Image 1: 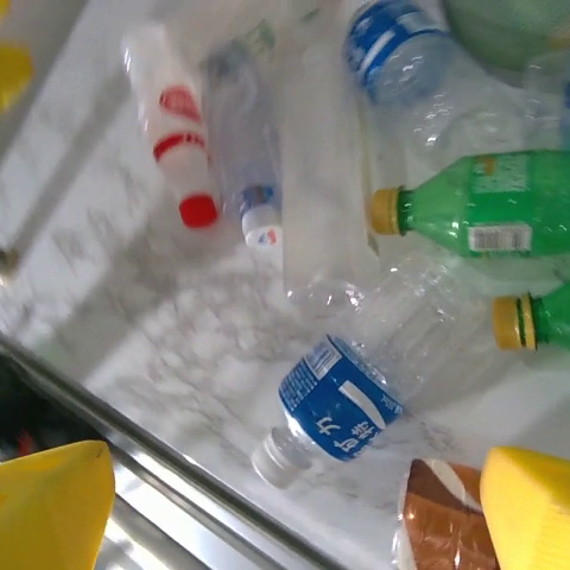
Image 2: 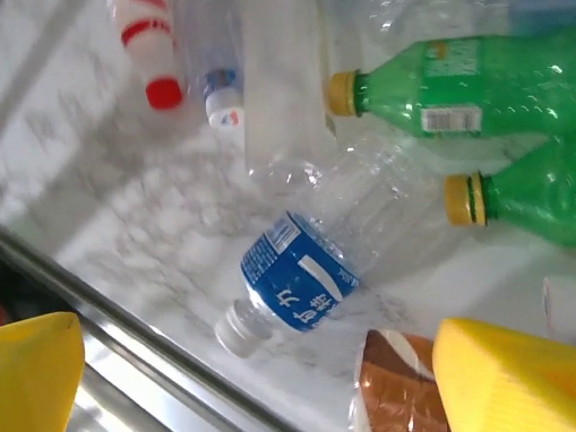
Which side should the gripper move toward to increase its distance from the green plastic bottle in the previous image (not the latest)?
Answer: Left.
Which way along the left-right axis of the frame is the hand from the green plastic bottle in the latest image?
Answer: Left.
